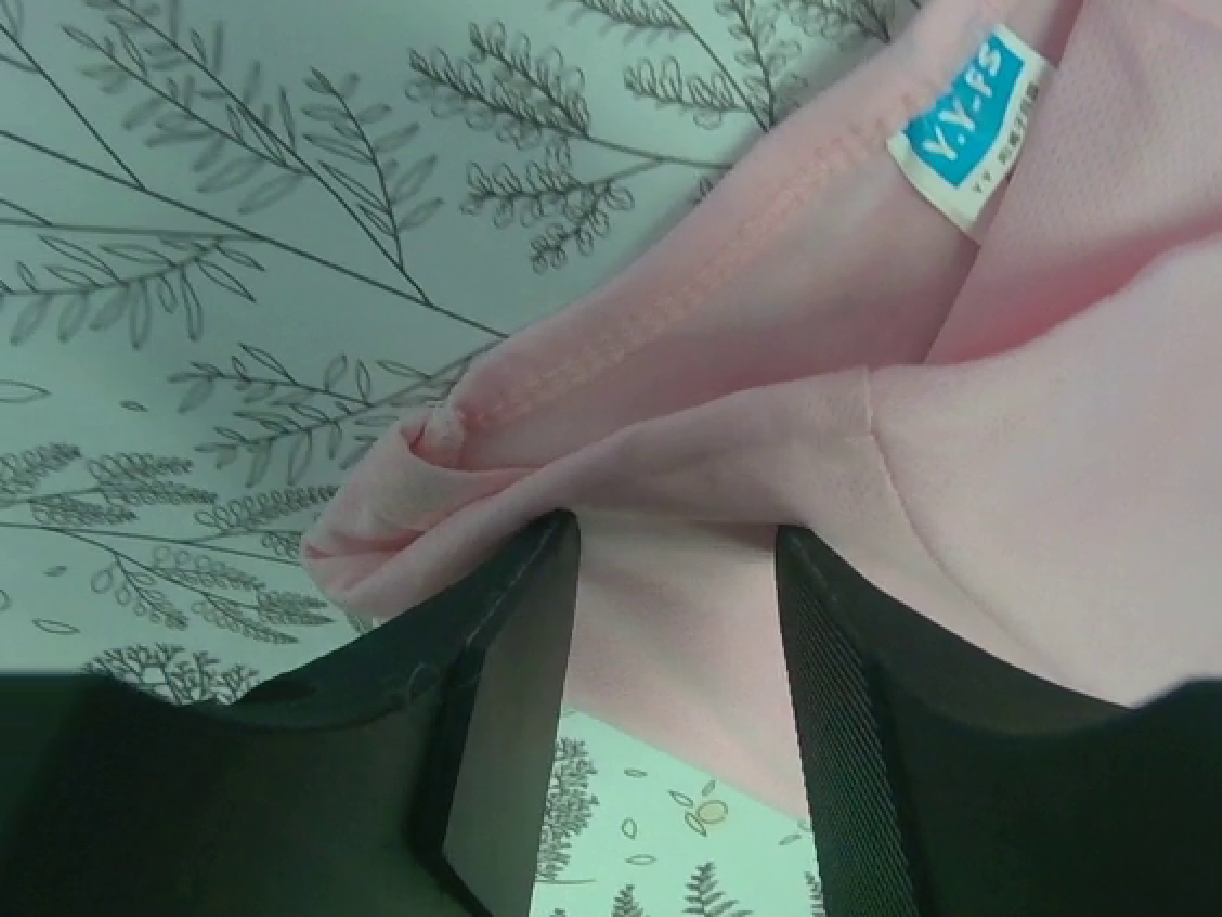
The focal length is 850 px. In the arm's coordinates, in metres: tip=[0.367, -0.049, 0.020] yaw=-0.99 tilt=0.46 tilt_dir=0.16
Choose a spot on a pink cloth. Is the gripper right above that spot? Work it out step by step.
Pink cloth: pixel (1090, 434)
Spot straight below the gripper: (666, 528)
Gap right in the image ≈ 0.084 m
Gap up in the image ≈ 0.009 m
Image right, in the arm's axes = (cos(yaw), sin(yaw)) = (cos(-0.99), sin(-0.99)) = (0.549, -0.836)
Image up, in the arm's axes = (-sin(yaw), cos(yaw)) = (0.836, 0.549)
Move = gap right × image right + gap up × image up = 0.084 × (0.549, -0.836) + 0.009 × (0.836, 0.549) = (0.054, -0.065) m
Goal = tip + move = (0.367, -0.049) + (0.054, -0.065) = (0.421, -0.114) m
Length of the move = √(0.054² + (-0.065)²) = 0.085 m
Lined up (within 0.02 m)? 0.085 ≥ 0.02, so no
